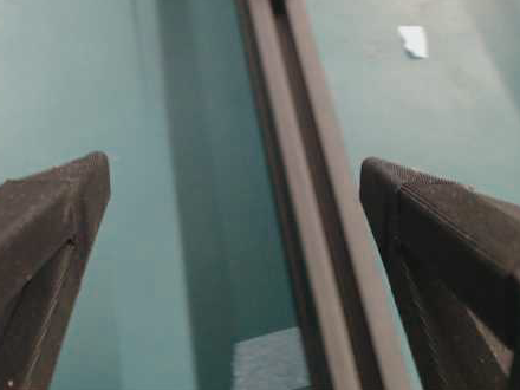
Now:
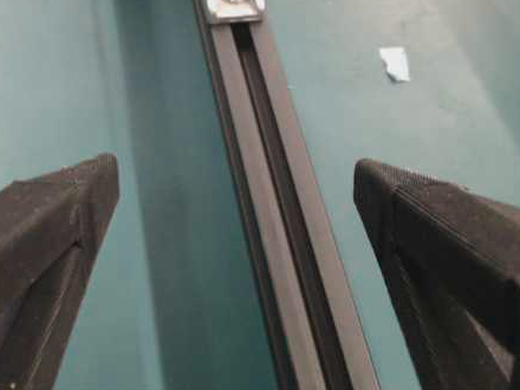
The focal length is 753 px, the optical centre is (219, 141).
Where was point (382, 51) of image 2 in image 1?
[402, 29]
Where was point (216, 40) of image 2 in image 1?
[253, 5]
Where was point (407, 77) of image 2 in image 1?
[424, 54]
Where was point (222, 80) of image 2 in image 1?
[257, 43]
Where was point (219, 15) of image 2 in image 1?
out of view
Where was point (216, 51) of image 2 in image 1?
[252, 15]
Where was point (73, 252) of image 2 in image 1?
on the gripper
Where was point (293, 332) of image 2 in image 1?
[318, 269]
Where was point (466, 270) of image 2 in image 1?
on the gripper
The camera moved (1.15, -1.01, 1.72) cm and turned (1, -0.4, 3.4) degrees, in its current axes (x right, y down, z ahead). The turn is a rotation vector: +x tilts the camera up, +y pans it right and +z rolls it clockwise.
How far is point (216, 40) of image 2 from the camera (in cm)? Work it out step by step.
In image 1: (253, 5)
Lens distortion: small
Corrected for the turn = (253, 5) rotated by (-1, 0.4, -3.4) degrees = (250, 17)
Shift in x = 250 - 216 = 34 px
Pixels from centre = 250 - 219 = 31 px
Depth = (focal length × move right - pixels from centre × move ahead) / shift = (753 × 1.15 - 31 × 1.72) / 34 = (865.95 - 53.32) / 34 = 812.63 / 34 = 23.9 cm
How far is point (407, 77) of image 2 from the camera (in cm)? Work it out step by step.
In image 1: (424, 54)
Lens distortion: small
Corrected for the turn = (424, 54) rotated by (-1, 0.4, -3.4) degrees = (424, 55)
Shift in y = 55 - 77 = -22 px
Pixels from centre = 55 - 141 = -86 px
Depth = (focal length × move down - pixels from centre × move ahead) / shift = (753 × (-1.01) - (-86) × 1.72) / (-22) = (-760.53 - (-147.92)) / (-22) = -612.61 / (-22) = 27.8 cm
